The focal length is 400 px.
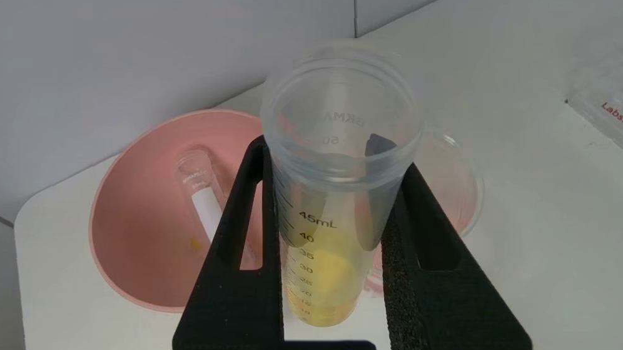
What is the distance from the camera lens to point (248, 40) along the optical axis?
367 millimetres

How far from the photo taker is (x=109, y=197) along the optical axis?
28.5cm

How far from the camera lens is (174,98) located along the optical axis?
372 millimetres

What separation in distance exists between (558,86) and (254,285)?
39.1cm

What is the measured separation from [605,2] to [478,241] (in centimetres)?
29.8

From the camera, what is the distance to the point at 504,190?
0.332 metres

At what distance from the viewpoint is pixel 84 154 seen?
0.367 metres

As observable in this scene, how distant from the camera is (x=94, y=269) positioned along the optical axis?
13.12 inches

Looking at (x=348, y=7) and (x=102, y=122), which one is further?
(x=348, y=7)

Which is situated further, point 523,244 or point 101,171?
point 101,171

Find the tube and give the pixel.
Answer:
(324, 250)

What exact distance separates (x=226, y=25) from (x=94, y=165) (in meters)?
0.190

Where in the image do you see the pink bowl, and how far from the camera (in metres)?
(142, 250), 0.300 metres

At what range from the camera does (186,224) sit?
1.085 ft

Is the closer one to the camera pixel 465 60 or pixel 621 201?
pixel 621 201

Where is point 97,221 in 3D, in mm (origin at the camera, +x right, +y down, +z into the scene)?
(-148, 32, 270)

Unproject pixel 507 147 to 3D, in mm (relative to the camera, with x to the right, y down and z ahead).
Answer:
(165, -24, 349)

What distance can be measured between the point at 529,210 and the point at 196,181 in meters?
0.257

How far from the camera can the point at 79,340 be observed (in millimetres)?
306
